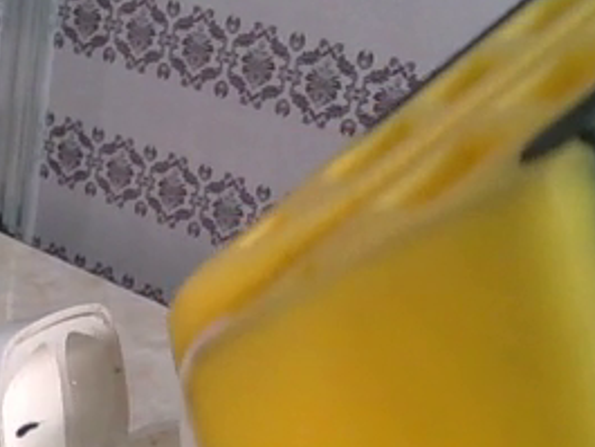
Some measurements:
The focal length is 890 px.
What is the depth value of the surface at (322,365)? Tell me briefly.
Roughly 7.3 cm.
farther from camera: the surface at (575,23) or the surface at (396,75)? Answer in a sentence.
The surface at (396,75) is deeper.
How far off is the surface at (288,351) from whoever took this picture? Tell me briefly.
Depth: 7.4 cm.
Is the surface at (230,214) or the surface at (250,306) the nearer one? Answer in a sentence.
The surface at (250,306) is the nearer one.
